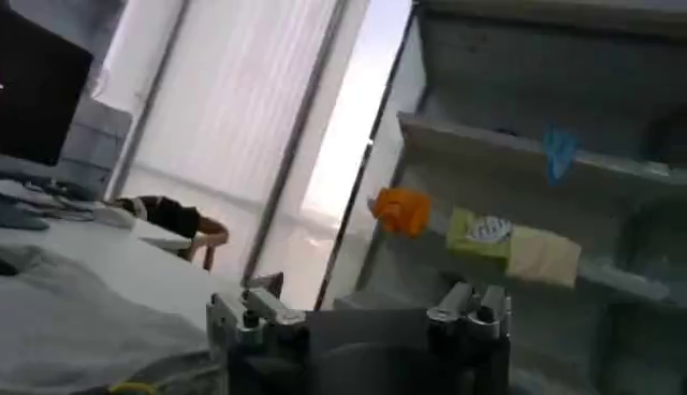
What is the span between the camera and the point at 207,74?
2386mm

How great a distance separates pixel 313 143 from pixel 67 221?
138.0cm

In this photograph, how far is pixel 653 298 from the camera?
3.258 ft

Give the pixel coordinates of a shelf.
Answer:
[601,274]

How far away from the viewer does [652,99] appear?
1311 millimetres

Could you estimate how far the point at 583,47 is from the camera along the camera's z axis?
1.282 m

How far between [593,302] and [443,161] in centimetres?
78.7

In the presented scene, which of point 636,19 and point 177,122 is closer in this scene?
point 636,19

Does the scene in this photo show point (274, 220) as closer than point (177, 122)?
Yes

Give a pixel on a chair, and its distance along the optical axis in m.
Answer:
[210, 238], 1.663 m

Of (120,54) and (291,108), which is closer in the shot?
(291,108)

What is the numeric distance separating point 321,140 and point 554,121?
45.56 inches

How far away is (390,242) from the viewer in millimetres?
1572

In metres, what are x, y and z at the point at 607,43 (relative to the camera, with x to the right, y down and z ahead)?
(0.916, -0.568, 1.241)

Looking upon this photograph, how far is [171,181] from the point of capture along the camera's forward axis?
232.9cm

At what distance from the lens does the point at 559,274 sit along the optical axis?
40.96 inches

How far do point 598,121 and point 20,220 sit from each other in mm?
1839

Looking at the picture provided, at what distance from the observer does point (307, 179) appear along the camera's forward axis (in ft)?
6.610

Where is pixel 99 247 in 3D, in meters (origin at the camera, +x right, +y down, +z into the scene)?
(-0.477, 0.082, 0.677)
